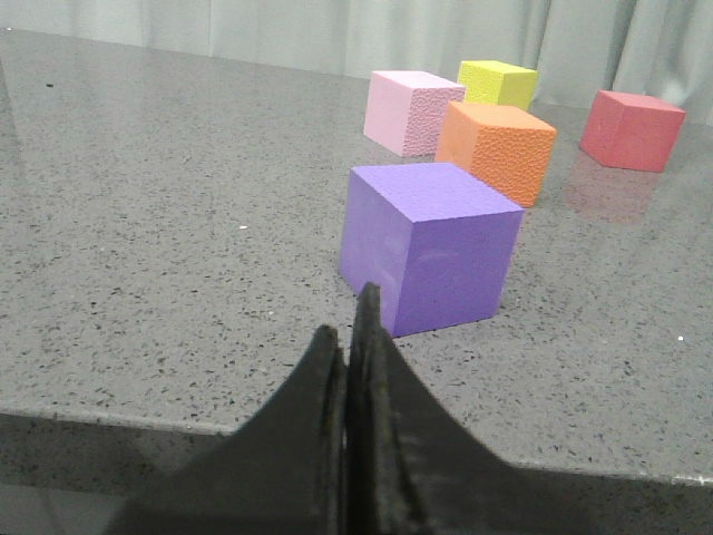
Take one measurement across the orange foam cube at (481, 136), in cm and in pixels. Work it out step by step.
Physical size ≈ 8.1 cm
Edges: (446, 118), (545, 170)
Size in the image = sqrt((545 - 446)^2 + (170 - 118)^2) = 112 px
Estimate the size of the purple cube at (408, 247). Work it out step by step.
Physical size ≈ 8.2 cm
Edges: (342, 239), (508, 260)
Size in the image = sqrt((508 - 342)^2 + (260 - 239)^2) = 167 px
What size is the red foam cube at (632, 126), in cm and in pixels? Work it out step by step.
Physical size ≈ 7.7 cm
Edges: (620, 167), (643, 94)
Size in the image = sqrt((643 - 620)^2 + (167 - 94)^2) = 77 px
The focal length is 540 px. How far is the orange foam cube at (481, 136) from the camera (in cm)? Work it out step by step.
Depth = focal length * physical size / size in the image = 540 * 8.1 / 112 = 39.1 cm
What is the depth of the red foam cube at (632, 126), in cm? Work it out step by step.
Depth = focal length * physical size / size in the image = 540 * 7.7 / 77 = 54.0 cm
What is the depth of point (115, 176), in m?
0.360
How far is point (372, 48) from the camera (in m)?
0.744
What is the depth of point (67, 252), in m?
0.274
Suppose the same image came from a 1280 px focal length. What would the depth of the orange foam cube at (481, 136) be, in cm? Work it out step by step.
Depth = focal length * physical size / size in the image = 1280 * 8.1 / 112 = 92.6 cm
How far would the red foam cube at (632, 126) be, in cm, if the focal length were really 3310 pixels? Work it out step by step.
Depth = focal length * physical size / size in the image = 3310 * 7.7 / 77 = 331.0 cm
